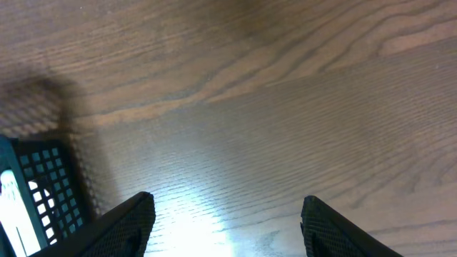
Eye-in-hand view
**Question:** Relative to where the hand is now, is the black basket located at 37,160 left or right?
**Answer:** Left

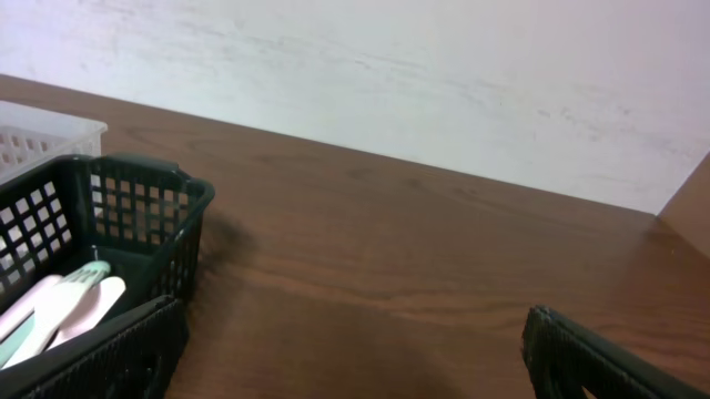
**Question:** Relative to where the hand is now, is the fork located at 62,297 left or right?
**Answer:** Left

